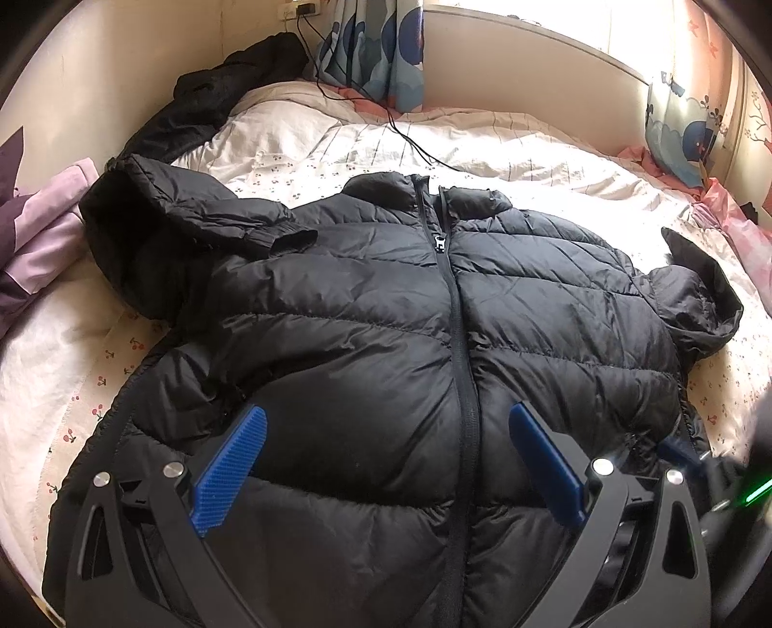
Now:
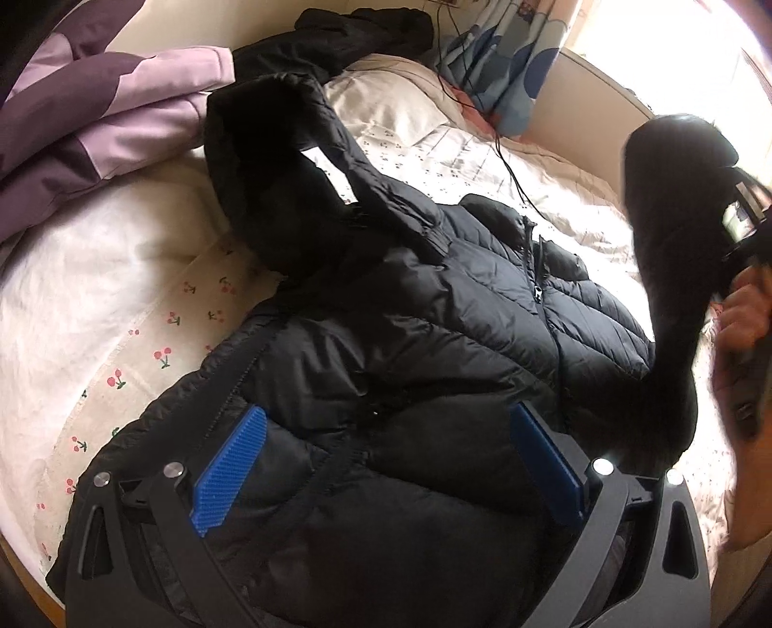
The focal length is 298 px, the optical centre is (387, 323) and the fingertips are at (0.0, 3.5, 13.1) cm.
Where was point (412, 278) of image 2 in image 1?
[232, 280]
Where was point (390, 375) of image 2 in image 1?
[227, 374]
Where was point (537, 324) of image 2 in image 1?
[423, 274]
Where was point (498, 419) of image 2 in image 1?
[322, 391]
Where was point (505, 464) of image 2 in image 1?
[344, 443]
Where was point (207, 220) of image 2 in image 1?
[112, 297]
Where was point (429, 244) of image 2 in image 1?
[251, 243]
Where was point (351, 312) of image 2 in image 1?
[209, 331]
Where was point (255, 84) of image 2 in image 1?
[101, 180]
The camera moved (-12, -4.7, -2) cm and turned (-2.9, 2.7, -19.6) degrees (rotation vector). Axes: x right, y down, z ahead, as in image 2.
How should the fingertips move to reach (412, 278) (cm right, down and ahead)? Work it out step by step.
Match in image 1: (232, 280)
Lens distortion: too large to triangulate
Depth by eye: about 20.9 cm
Right of the camera = (x - centre x) * depth / focal length = (412 - 387) * 20.9 / 298 = 1.8 cm
Down from the camera = (y - centre y) * depth / focal length = (278 - 323) * 20.9 / 298 = -3.2 cm
Offset = (right, down, depth) - fingertips = (1.8, -3.2, 20.9) - (0.0, 3.5, 13.1) = (1.8, -6.7, 7.8) cm
Would the fingertips close on that exact spot? no
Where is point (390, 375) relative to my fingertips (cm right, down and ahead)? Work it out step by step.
Match in image 1: (227, 374)
Lens distortion: too large to triangulate
Depth by eye: about 19.2 cm
Right of the camera = (x - centre x) * depth / focal length = (390 - 387) * 19.2 / 298 = 0.2 cm
Down from the camera = (y - centre y) * depth / focal length = (375 - 323) * 19.2 / 298 = 3.4 cm
Offset = (right, down, depth) - fingertips = (0.2, 3.4, 19.2) - (0.0, 3.5, 13.1) = (0.2, -0.1, 6.1) cm
Would the fingertips close on that exact spot? no
